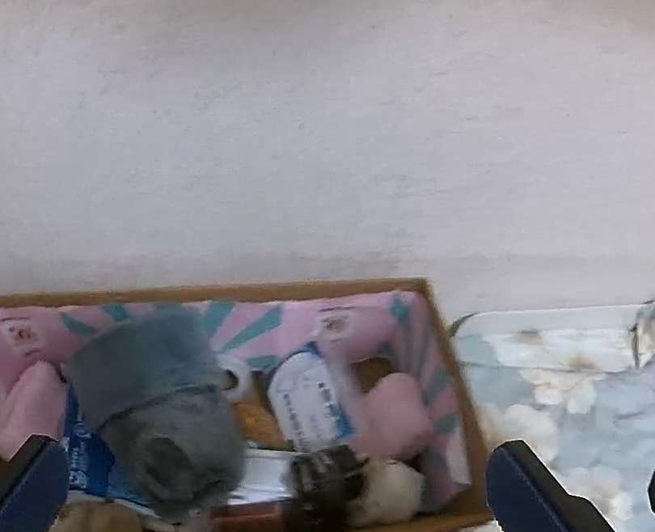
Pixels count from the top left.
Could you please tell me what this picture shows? It shows an open box with a pink and teal lining, filled with assorted items including a grey fuzzy fabric item, next to a pale wall and some floral fabric.
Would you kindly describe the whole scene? An open brown-edged box lined with pink and teal patterned material holds a jumble of items, including a grey fuzzy piece of fabric, soft pink items and a packet with a white and blue label. To the right of the box is pale blue fabric with a floral print, and a plain whitish wall fills the upper part of the view. Dark gripper fingers are visible near the bottom of the picture.
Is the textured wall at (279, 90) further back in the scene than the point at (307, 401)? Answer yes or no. no
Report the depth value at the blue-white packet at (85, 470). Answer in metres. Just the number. 0.256
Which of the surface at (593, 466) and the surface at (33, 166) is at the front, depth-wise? surface at (33, 166)
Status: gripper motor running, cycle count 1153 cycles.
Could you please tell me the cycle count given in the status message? The cycle count is 1153 cycles.
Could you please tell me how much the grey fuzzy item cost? I'm sorry, but I can't tell its price from the photo.
